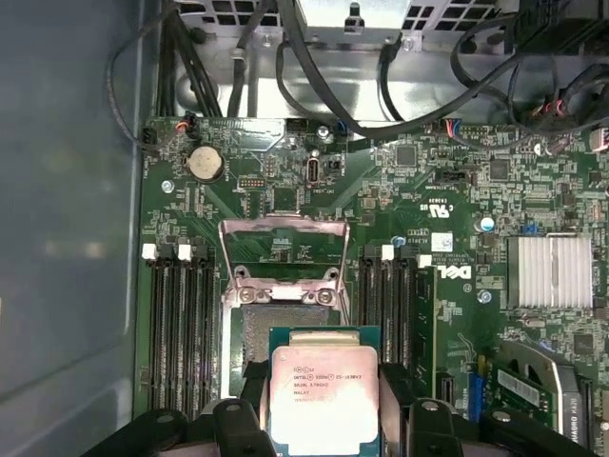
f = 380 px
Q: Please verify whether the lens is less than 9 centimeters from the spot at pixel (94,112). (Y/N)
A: N
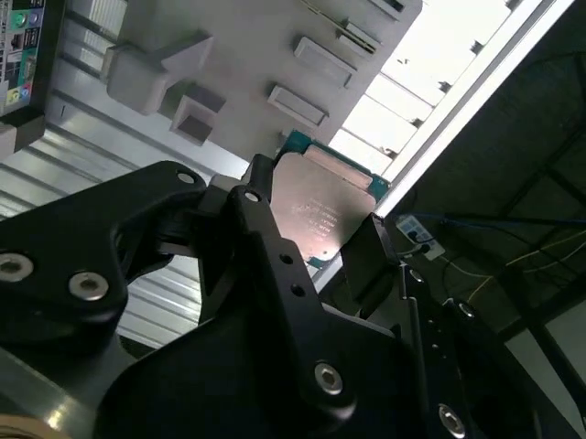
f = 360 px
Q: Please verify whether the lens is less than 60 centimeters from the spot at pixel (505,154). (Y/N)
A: N
